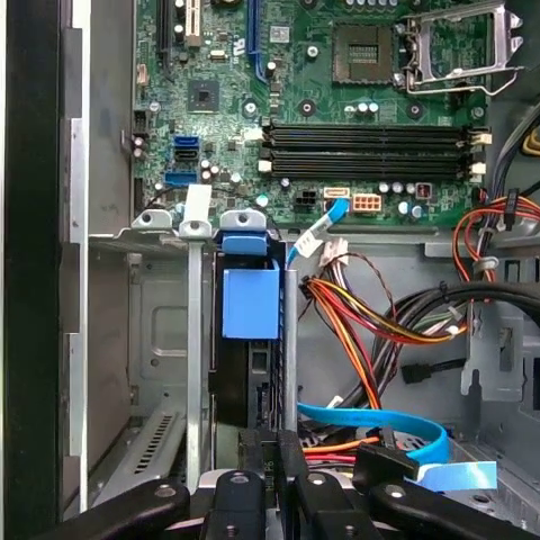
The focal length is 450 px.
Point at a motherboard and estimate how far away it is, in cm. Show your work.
Pixel: (272, 101)
Opposite edges: (134, 113), (485, 113)
Apparent size = 485 - 134 = 351 px
Actual size ≈ 24.0 cm
Distance from the camera = focal length · actual size / apparent size = 450 · 24.0 / 351 = 30.8 cm
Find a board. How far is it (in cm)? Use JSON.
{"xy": [225, 123], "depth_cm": 30.5}
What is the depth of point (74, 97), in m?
0.156
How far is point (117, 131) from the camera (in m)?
0.276
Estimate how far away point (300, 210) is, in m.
0.307
